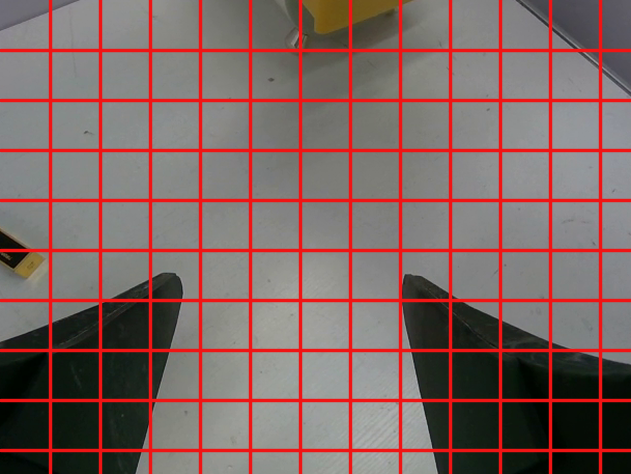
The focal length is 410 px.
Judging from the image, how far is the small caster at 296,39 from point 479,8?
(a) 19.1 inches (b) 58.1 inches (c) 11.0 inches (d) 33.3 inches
c
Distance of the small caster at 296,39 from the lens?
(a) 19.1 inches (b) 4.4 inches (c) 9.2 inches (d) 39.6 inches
a
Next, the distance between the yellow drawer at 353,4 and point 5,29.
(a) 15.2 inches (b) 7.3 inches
a
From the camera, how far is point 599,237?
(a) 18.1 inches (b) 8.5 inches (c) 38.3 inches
a
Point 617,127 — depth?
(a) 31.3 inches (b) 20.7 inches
b
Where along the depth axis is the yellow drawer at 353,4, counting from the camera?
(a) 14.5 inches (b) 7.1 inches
a
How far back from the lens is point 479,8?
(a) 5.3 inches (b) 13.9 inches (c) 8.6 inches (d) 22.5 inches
d
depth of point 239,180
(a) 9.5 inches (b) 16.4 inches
b
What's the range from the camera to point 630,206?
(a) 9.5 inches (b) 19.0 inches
b
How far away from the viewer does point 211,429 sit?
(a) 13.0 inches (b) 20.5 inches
a
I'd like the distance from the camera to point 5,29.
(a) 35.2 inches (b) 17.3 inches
b
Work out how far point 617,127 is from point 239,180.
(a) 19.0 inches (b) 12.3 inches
a
